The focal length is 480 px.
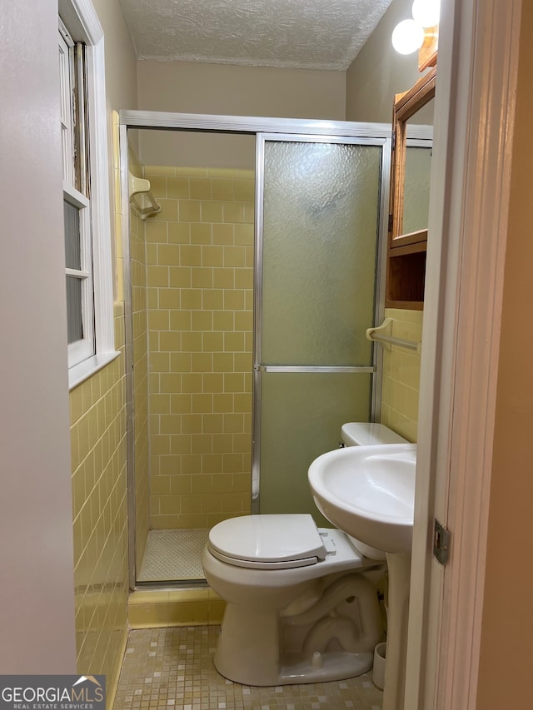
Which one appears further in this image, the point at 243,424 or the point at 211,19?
the point at 243,424

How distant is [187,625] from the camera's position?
209cm

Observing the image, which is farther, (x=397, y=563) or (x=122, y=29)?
(x=122, y=29)

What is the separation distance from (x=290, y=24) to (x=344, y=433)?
1862 millimetres

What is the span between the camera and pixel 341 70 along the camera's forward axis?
2.67 metres

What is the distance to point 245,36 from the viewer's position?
2.30 m

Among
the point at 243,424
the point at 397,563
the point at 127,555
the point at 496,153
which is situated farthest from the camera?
the point at 243,424

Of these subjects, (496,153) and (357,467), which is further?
(357,467)

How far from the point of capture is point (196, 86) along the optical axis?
8.48 ft

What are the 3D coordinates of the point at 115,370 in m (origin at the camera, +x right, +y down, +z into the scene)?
(-0.56, 0.06, 1.78)

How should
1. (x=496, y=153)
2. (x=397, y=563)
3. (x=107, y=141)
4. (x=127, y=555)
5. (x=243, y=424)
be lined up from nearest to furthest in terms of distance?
(x=496, y=153), (x=397, y=563), (x=107, y=141), (x=127, y=555), (x=243, y=424)

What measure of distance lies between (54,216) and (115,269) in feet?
3.94

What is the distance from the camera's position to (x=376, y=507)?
1.51 meters

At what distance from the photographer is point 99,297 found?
167cm

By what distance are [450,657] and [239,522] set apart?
1.27m

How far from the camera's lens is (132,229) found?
7.41 feet

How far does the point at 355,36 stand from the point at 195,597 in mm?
2692

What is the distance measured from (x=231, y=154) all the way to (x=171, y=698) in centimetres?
252

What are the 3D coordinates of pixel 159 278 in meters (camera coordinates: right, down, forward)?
(-0.60, -0.43, 2.69)

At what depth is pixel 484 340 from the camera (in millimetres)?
661

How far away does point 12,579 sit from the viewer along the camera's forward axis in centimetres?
52

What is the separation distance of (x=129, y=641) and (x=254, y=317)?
143cm

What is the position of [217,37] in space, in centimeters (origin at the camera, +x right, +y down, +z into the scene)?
(-23, -152, 231)
